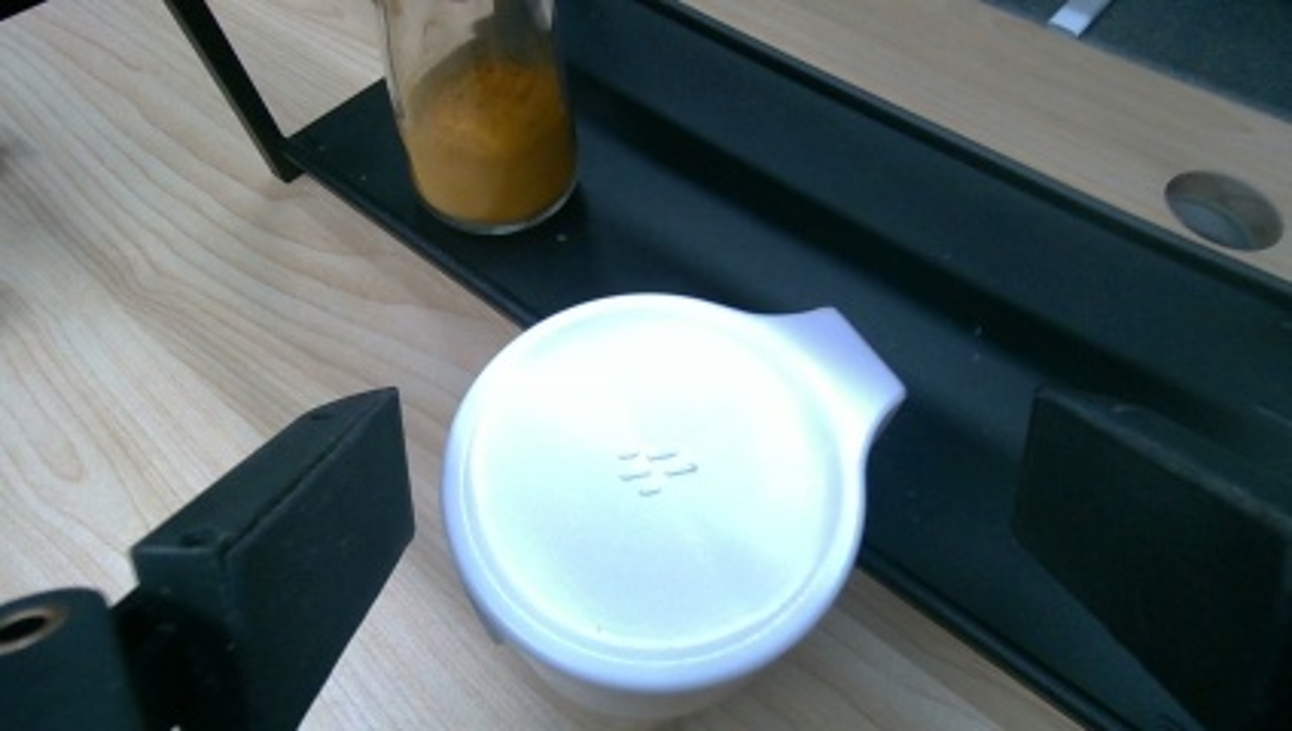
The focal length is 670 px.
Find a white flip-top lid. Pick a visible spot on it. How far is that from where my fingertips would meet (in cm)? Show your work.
Where the fingertips would meet: pixel (697, 404), depth ≈ 11.2 cm
White flip-top lid: pixel (665, 424), depth ≈ 9.5 cm
Ahead = object depth - fingertip depth = 9.5 - 11.2 = -1.7 cm
Right of the fingertips ≈ -0.6 cm
Down from the fingertips ≈ 0.2 cm
Straight-line distance = sqrt(ahead^2 + right^2 + down^2) = sqrt((-1.7)^2 + (-0.6)^2 + 0.2^2) = 1.8 cm
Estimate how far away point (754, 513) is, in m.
0.089
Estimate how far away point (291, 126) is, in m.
0.313
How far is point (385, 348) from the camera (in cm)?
25.2
